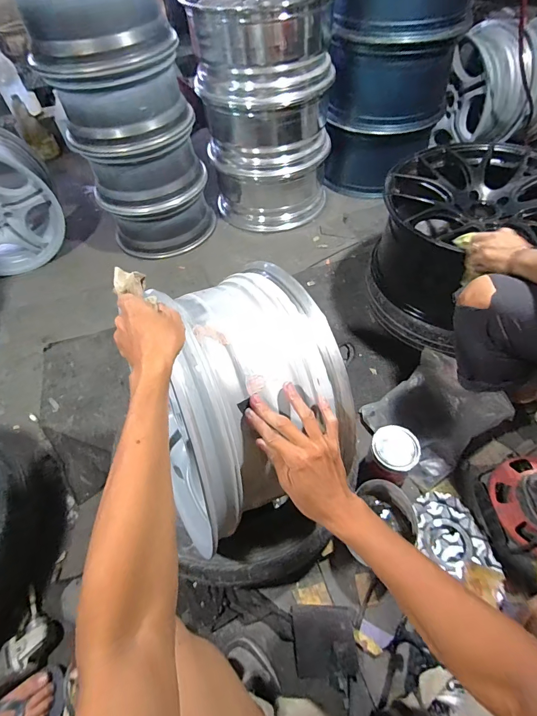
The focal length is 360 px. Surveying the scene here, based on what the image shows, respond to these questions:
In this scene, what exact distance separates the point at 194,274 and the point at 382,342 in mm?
725

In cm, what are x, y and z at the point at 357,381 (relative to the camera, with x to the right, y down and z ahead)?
(26.1, 7.0, 105.6)

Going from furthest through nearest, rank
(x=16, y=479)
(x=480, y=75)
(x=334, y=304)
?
1. (x=480, y=75)
2. (x=334, y=304)
3. (x=16, y=479)

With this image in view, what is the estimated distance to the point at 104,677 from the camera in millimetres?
242

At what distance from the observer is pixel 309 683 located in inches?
26.07

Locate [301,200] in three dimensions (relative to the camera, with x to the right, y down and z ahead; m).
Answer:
(0.136, -0.653, 1.491)

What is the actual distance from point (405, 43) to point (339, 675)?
1715 millimetres

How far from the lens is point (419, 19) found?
1.115 metres

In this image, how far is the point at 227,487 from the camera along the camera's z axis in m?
0.464

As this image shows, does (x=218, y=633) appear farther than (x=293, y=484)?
Yes

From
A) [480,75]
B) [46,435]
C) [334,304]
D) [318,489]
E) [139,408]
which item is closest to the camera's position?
[139,408]

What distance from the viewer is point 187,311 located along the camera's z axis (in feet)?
1.770

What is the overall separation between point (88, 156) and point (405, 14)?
109.4 centimetres

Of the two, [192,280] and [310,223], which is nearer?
[192,280]

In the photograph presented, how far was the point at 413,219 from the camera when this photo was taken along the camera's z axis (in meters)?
0.845

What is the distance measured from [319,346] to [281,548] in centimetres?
39.6

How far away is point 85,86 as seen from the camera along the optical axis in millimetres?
1017

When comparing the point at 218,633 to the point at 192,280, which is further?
the point at 192,280

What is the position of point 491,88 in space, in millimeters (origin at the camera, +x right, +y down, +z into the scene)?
(817, -988, 1323)

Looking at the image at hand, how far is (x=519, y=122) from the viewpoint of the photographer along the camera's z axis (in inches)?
54.82

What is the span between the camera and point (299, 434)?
45.7cm

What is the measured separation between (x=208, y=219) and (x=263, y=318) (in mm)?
1103

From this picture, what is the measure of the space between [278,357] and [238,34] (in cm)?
110.4
